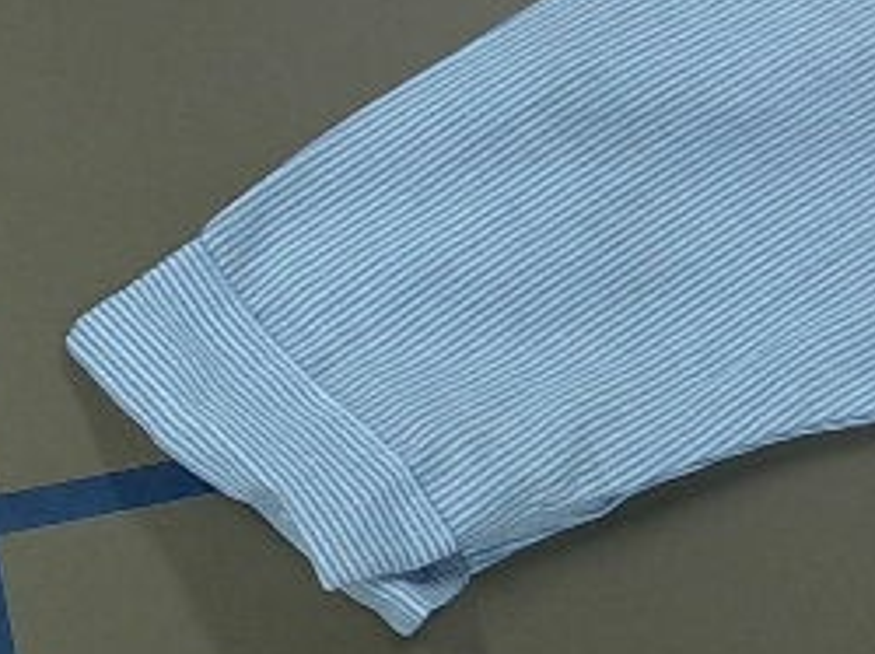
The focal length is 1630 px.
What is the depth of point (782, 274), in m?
0.44
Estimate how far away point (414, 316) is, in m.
0.42
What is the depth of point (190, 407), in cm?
40.0
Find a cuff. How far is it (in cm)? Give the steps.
Pixel: (187, 361)
Opposite edges: (126, 288), (427, 615)
Size in pixels = √((427 - 126)² + (615 - 288)²) = 444 px
Physical size ≈ 11.2 cm
Distance = focal length × physical size / size in pixels = 1630 × 11.2 / 444 = 41.1 cm
